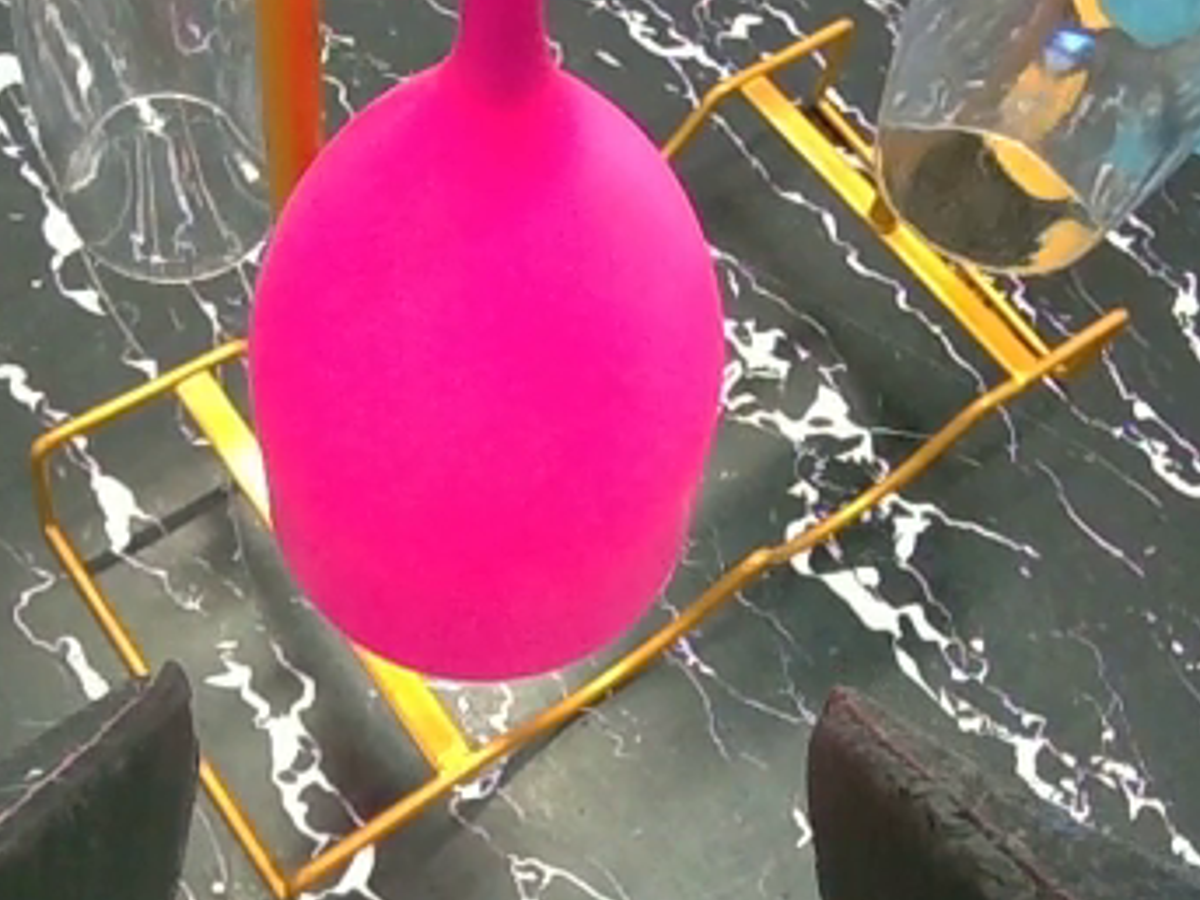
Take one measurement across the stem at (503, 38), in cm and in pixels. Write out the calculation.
Actual size ≈ 1.0 cm
Endpoints: (460, 38), (547, 38)
Size in the image = 547 − 460 = 87 px
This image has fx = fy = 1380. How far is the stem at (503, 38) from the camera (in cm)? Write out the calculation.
Depth = focal length × actual size / size in the image = 1380 × 1.0 / 87 = 15.9 cm
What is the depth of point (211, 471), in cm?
45.4
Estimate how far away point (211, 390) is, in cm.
43.4
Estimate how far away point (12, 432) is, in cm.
45.0
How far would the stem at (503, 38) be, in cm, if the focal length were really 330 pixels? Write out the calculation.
Depth = focal length × actual size / size in the image = 330 × 1.0 / 87 = 3.8 cm
